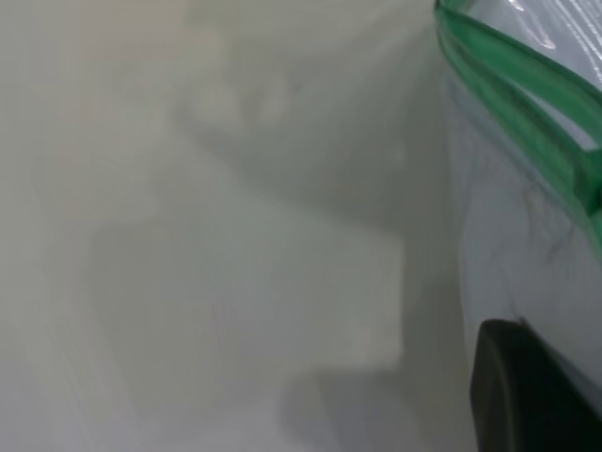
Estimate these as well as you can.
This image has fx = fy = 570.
### closer to camera: pixel 294,395 or pixel 221,46? Tell me briefly.
In the comparison between pixel 294,395 and pixel 221,46, the closer to the camera is pixel 294,395.

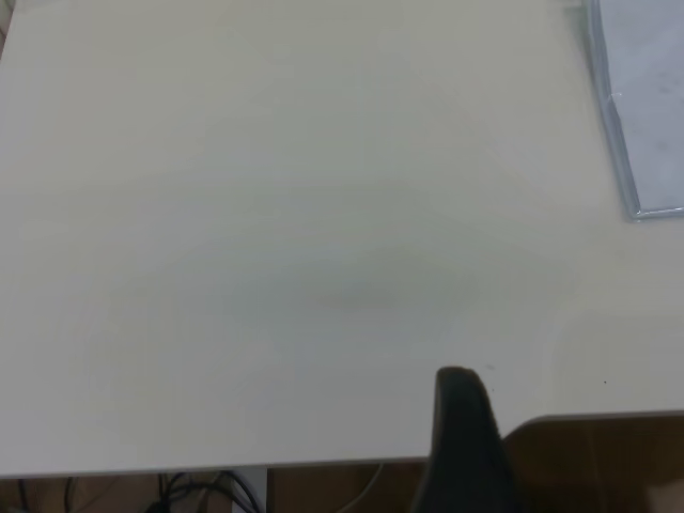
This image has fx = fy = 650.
### closer to camera: pixel 276,491 or pixel 666,320? Tell me briefly.
In the comparison between pixel 276,491 and pixel 666,320, the closer to the camera is pixel 666,320.

